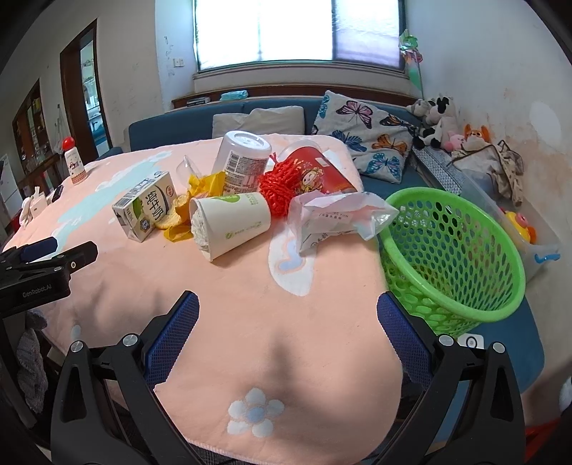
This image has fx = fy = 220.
Q1. Compute the depth of the point at (364, 107) in camera coordinates. Use cm. Format: JSON
A1. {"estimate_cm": 105.3}

Q2. Roughly how much farther back than the point at (218, 295) is the point at (252, 63), in cm? Format: JSON
A2. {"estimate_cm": 138.4}

Q3. From the camera's point of view, is the point at (336, 253) or the point at (350, 286) farther away? Format: JSON
A3. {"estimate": "point at (336, 253)"}

Q4. depth of the point at (220, 249)
Use cm. Format: JSON
A4. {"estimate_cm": 22.7}

